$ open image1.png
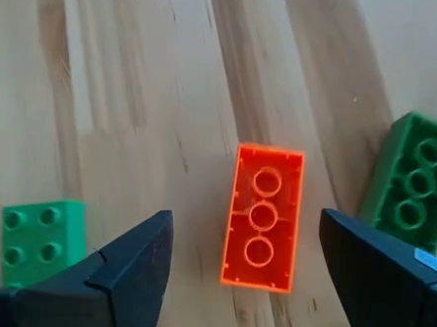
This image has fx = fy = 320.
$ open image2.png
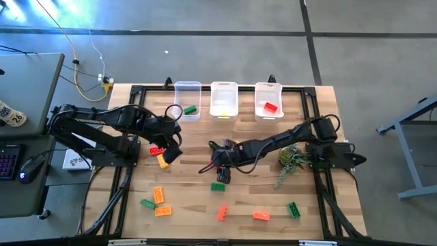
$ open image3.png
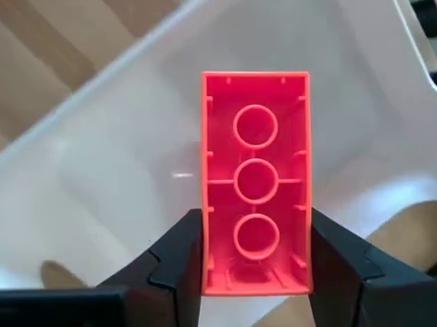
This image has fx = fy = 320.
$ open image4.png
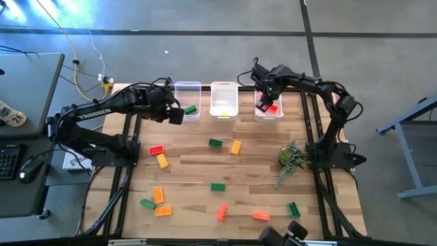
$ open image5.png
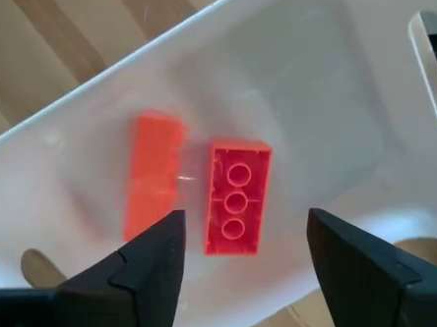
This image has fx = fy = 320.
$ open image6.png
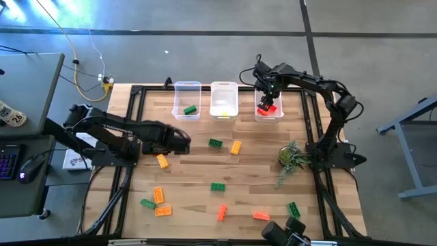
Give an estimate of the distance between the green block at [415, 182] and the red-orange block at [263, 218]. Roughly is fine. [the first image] Roughly 76 mm
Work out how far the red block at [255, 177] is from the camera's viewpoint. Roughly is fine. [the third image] Roughly 94 mm
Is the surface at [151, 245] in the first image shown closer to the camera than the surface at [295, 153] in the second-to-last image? Yes
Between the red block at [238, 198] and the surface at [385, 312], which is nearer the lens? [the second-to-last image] The surface at [385, 312]
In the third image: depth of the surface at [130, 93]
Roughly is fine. Roughly 175 mm
